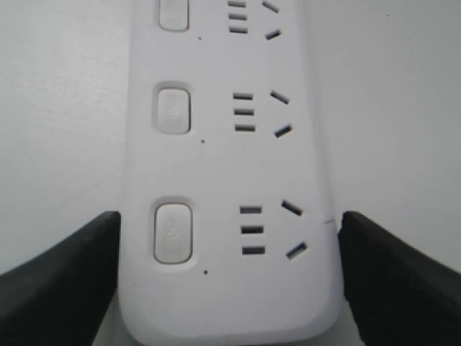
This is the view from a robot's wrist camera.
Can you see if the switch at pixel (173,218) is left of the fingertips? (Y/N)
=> Y.
